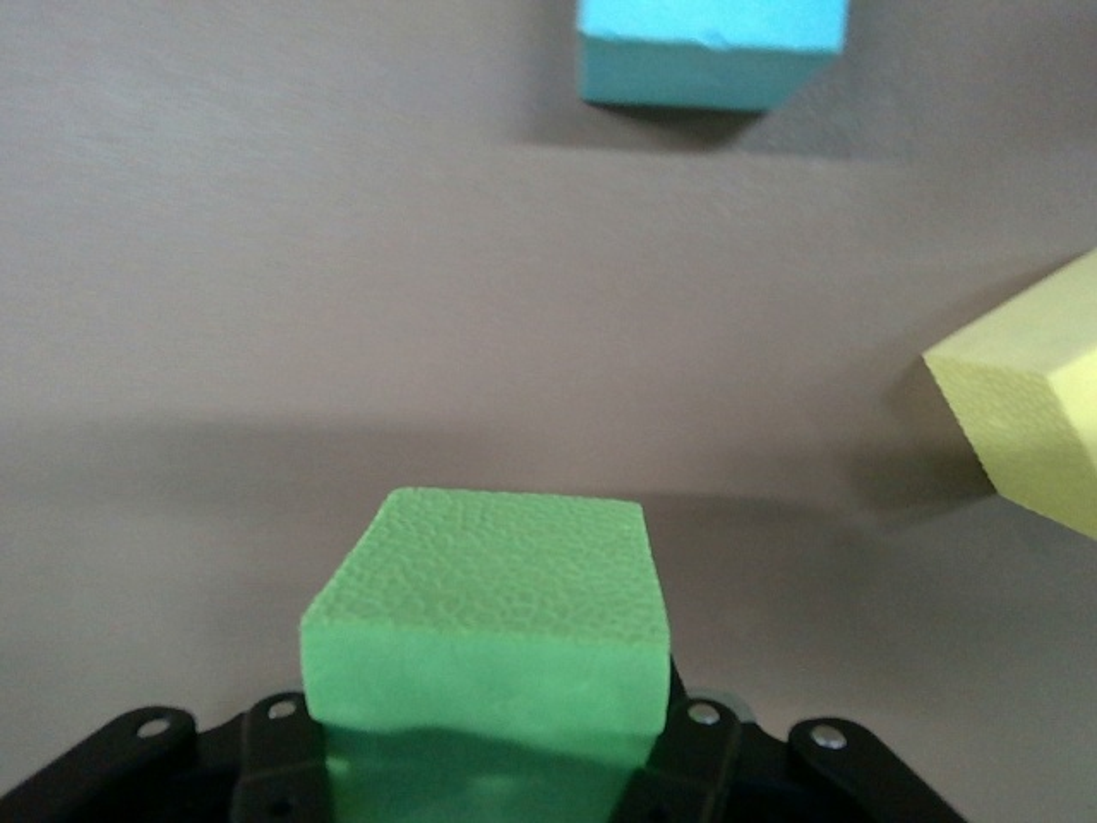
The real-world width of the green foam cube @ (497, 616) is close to 0.058 meters.
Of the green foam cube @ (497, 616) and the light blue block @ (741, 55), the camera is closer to the green foam cube.
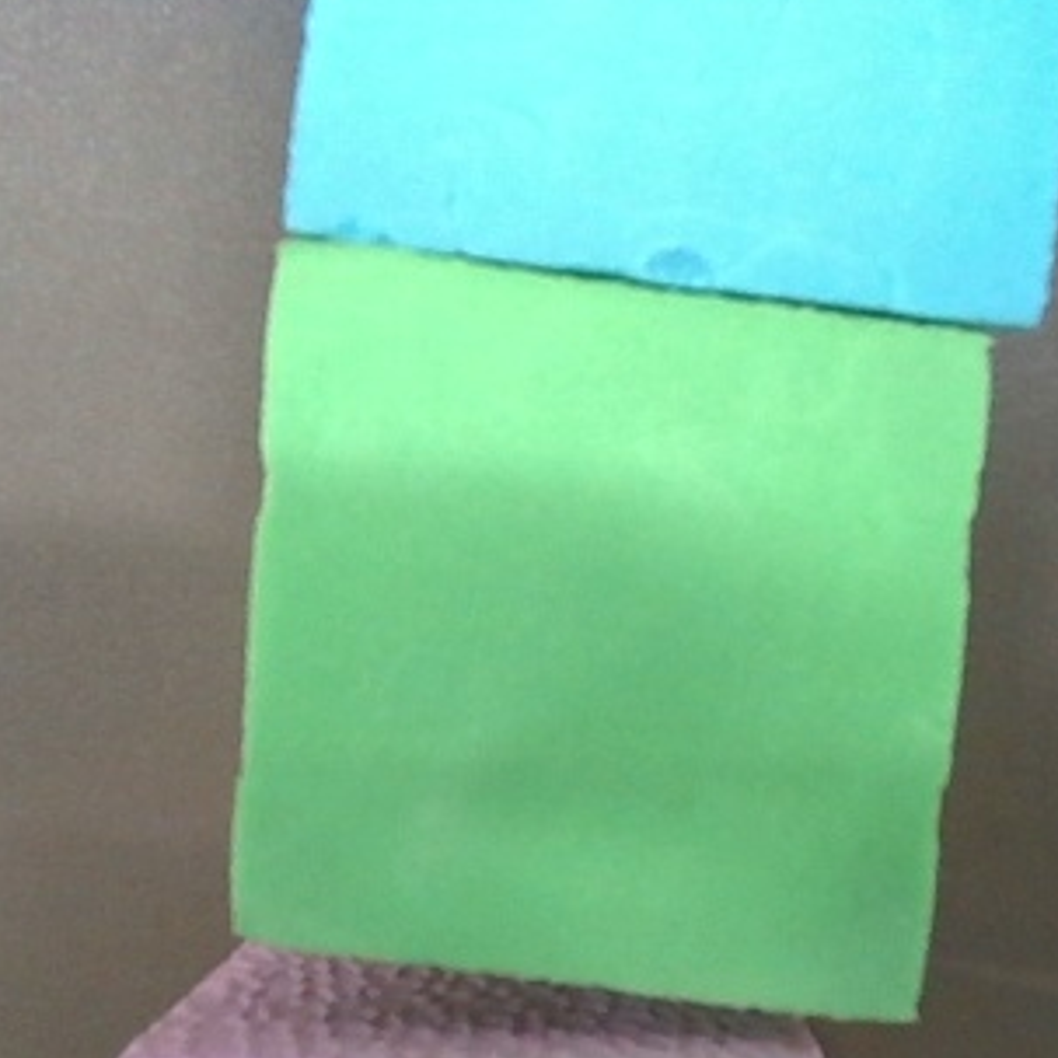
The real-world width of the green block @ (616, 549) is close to 0.055 meters.
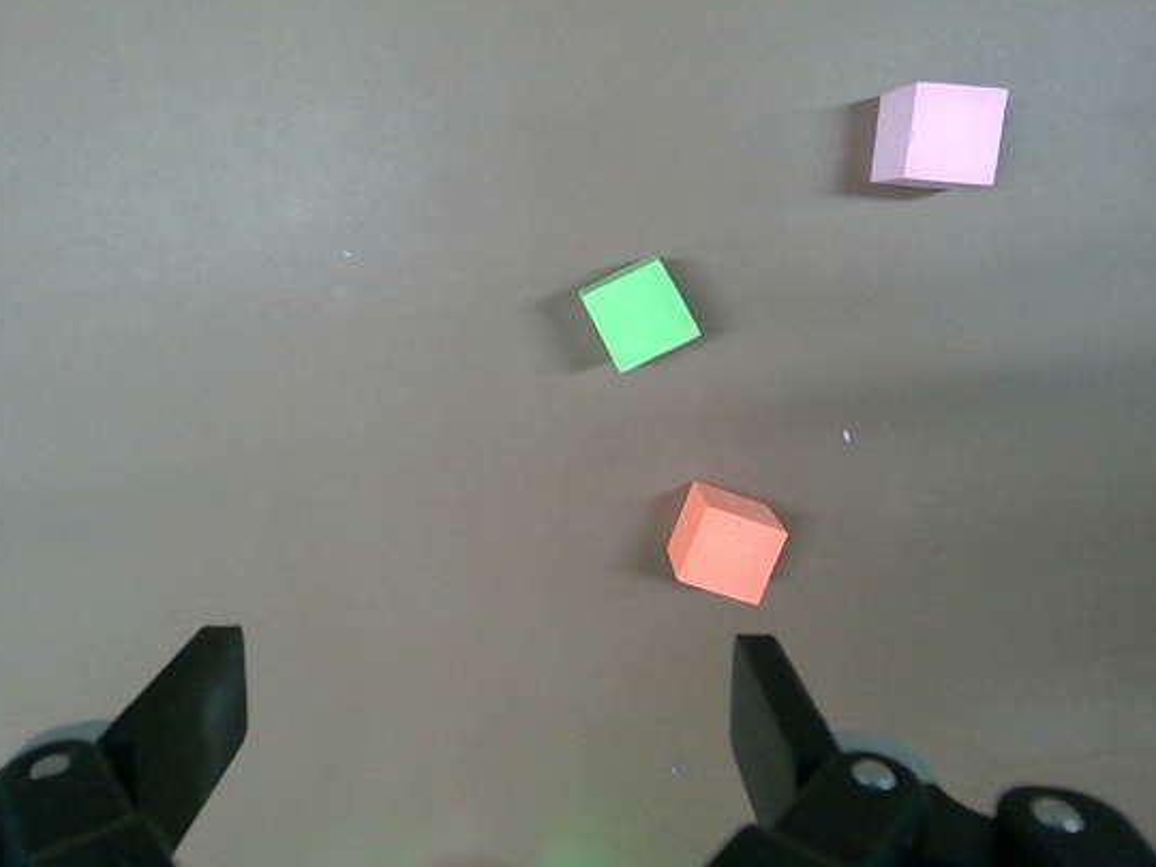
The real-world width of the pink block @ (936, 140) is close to 0.079 meters.
